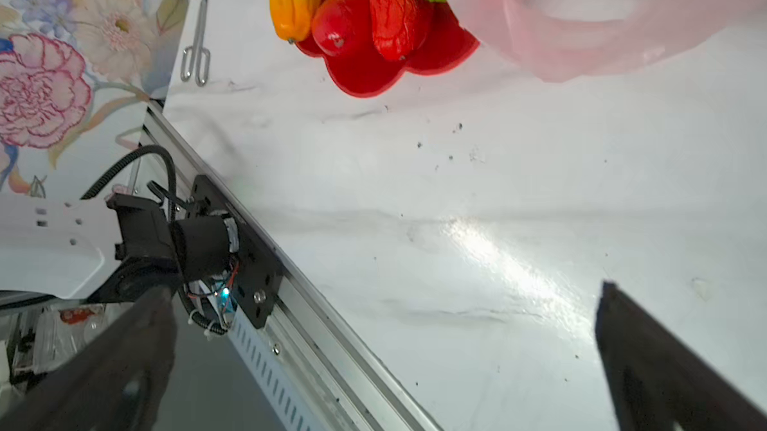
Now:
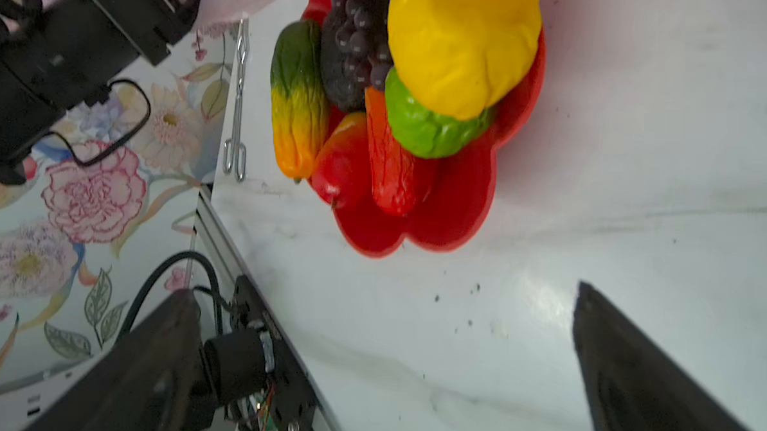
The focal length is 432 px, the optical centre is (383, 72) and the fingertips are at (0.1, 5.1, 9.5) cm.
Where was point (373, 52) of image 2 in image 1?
out of view
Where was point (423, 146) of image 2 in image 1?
out of view
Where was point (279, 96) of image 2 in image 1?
out of view
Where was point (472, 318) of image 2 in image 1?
[452, 154]
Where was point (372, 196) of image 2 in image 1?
[373, 41]
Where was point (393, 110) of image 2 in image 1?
out of view
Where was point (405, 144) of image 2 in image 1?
out of view
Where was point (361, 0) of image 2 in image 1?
out of view
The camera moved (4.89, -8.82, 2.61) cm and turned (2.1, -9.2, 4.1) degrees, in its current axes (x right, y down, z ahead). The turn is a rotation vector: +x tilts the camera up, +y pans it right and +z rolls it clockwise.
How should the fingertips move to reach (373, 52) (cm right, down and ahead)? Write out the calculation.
In image 1: out of view, so can't triangulate
Depth by eye: about 29.6 cm
Right of the camera: about -0.7 cm
Down from the camera: about -1.2 cm
From the fingertips = (right, down, depth) - fingertips = (-0.7, -1.2, 29.6) - (0.1, 5.1, 9.5) = (-0.8, -6.3, 20.1) cm
Between the fingers? no
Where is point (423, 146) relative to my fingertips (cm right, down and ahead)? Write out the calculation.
In image 1: out of view, so can't triangulate
Depth by eye: about 24.7 cm
Right of the camera: about 2.3 cm
Down from the camera: about 4.0 cm
From the fingertips = (right, down, depth) - fingertips = (2.3, 4.0, 24.7) - (0.1, 5.1, 9.5) = (2.2, -1.1, 15.2) cm
Between the fingers? no
